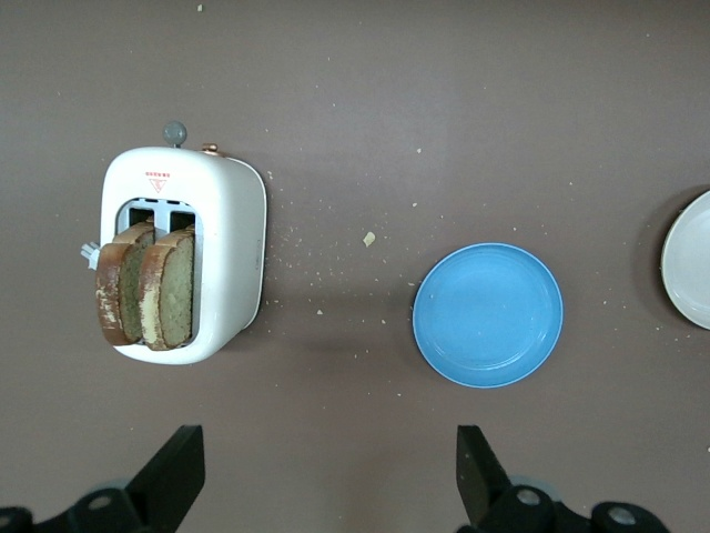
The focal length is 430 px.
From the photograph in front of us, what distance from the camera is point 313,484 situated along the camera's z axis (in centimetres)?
63.7

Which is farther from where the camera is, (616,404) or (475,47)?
(616,404)

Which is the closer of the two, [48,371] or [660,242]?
[660,242]

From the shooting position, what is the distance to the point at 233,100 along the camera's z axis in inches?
21.82

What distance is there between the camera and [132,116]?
560 mm

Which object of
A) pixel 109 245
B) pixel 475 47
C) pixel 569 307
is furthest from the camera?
pixel 569 307

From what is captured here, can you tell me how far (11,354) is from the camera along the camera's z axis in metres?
0.618

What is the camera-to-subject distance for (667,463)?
0.614 meters

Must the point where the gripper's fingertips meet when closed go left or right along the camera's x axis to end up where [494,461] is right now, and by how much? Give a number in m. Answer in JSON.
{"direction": "right", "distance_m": 0.049}

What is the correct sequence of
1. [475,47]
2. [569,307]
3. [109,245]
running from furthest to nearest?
[569,307]
[475,47]
[109,245]

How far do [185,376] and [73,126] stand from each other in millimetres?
371

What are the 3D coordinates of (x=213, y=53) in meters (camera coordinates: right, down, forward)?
(-0.186, -0.278, 0.546)

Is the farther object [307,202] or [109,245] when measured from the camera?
[307,202]

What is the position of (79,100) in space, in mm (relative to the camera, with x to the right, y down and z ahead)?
(-367, -224, 559)

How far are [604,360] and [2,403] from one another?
2.857 feet

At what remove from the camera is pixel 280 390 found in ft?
2.018

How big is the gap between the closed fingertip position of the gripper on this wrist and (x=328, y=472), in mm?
525

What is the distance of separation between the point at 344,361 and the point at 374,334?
2.26 inches

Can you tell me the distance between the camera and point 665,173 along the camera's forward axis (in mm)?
552

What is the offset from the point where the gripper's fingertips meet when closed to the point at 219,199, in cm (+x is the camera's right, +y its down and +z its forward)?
(-12.6, -13.2, 25.4)

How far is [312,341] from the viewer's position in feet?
1.977

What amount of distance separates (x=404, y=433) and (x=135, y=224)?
44.6 centimetres

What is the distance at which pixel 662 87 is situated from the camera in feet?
1.759

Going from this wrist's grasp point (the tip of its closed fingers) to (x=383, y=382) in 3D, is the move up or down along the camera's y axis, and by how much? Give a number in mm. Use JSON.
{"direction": "down", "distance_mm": 95}

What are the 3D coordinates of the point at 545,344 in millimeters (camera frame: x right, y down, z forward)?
(251, 99, 576)

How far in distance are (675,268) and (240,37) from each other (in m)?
0.633

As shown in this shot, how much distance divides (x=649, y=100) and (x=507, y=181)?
0.659ft
